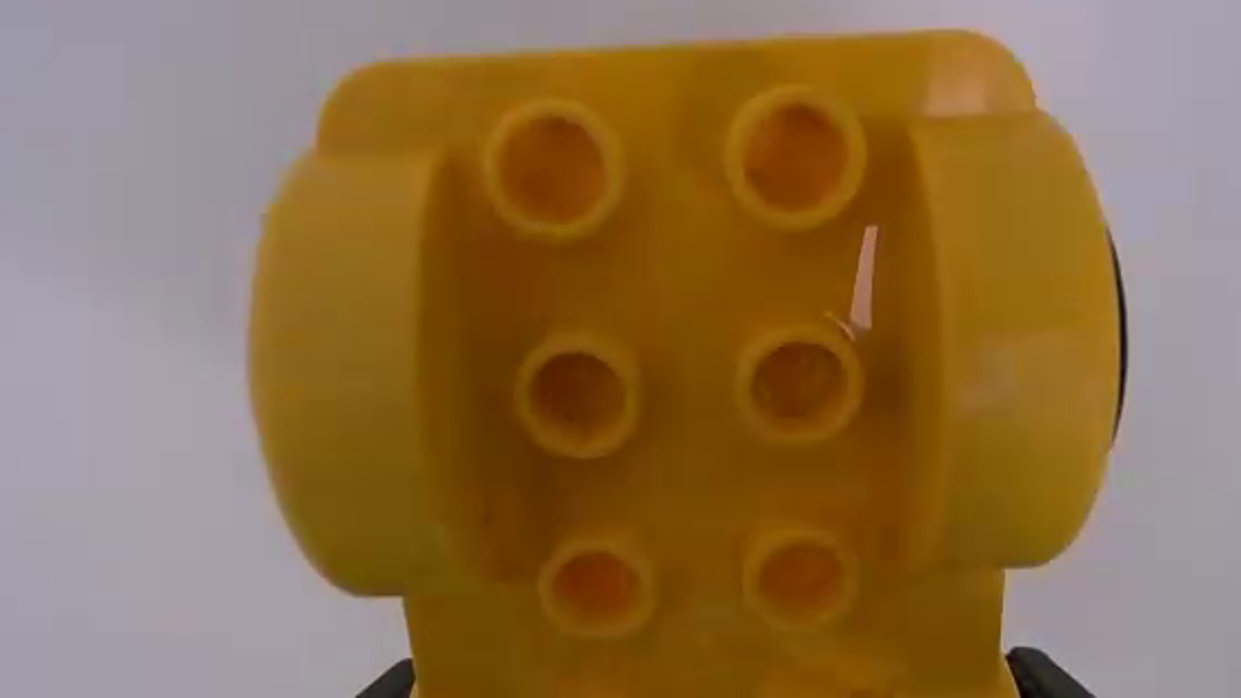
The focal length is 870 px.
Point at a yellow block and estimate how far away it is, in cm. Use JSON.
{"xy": [677, 372], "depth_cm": 6.7}
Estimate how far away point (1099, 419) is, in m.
0.06
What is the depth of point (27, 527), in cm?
19.9
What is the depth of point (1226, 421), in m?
0.16
